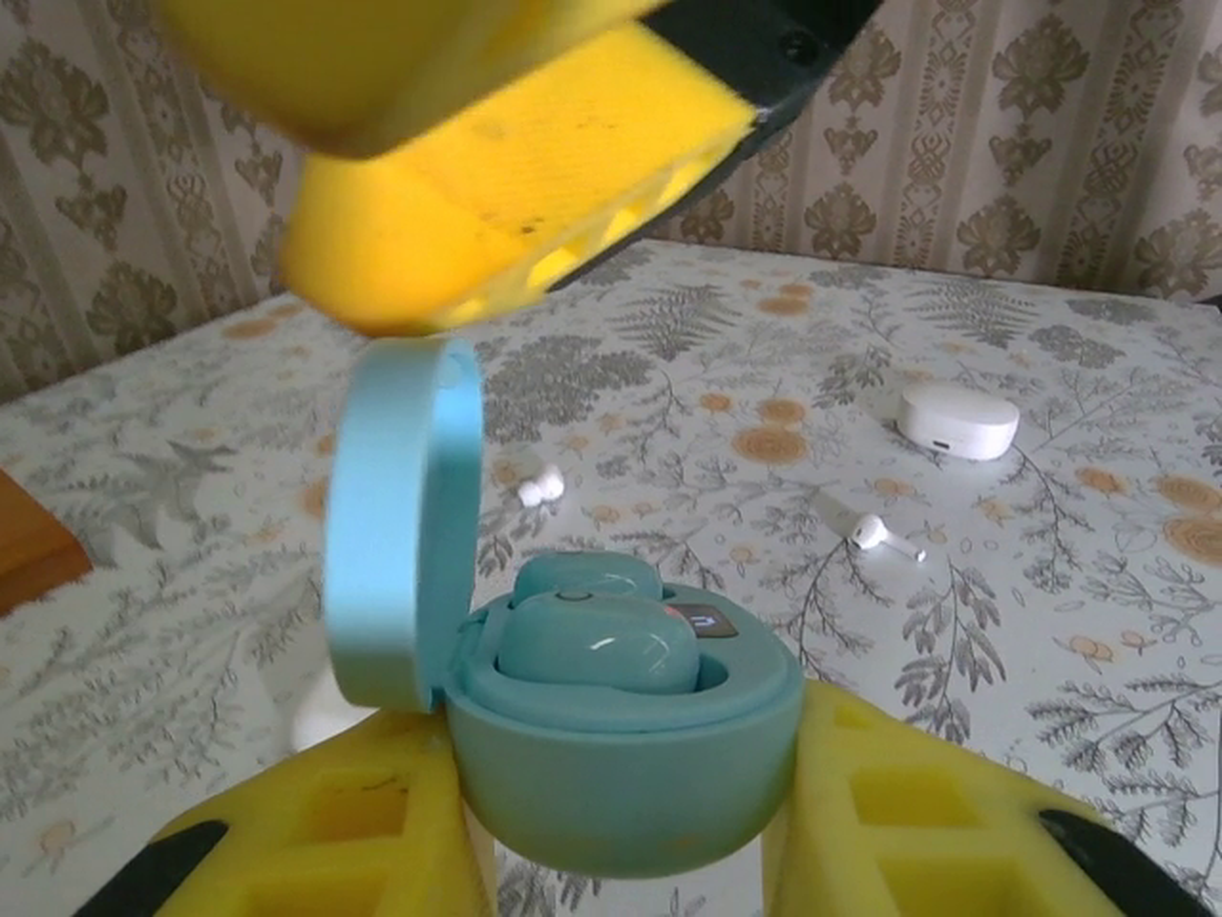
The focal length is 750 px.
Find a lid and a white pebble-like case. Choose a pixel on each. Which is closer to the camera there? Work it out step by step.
Lid: at (398, 526), depth ≈ 6.1 cm
White pebble-like case: at (957, 419), depth ≈ 37.7 cm
Depths: 6.1 < 37.7
Closer: lid
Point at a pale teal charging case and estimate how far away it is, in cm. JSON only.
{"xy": [631, 755], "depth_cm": 6.3}
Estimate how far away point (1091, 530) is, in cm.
33.5
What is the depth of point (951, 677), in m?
0.264
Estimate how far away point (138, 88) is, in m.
0.511
